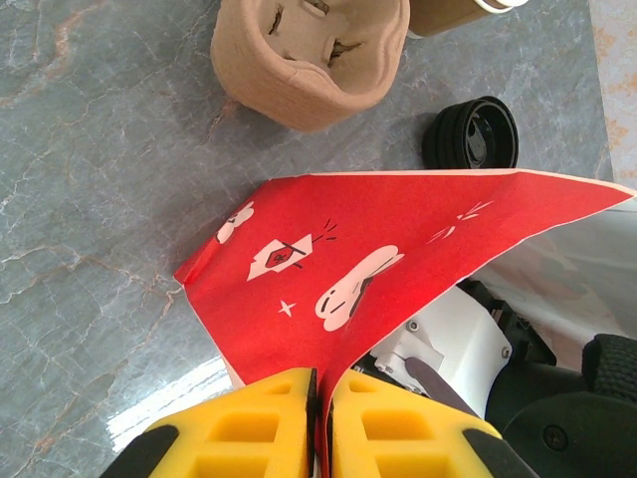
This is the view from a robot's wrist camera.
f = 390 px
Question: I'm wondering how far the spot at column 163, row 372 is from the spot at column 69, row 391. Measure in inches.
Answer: ~2.4in

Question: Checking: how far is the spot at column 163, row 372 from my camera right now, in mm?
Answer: ~295mm

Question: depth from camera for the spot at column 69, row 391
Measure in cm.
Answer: ~26.5cm

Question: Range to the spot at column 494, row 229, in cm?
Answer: ~9.1cm

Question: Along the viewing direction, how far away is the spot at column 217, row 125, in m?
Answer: ~0.303m

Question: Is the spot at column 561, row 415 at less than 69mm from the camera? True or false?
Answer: False

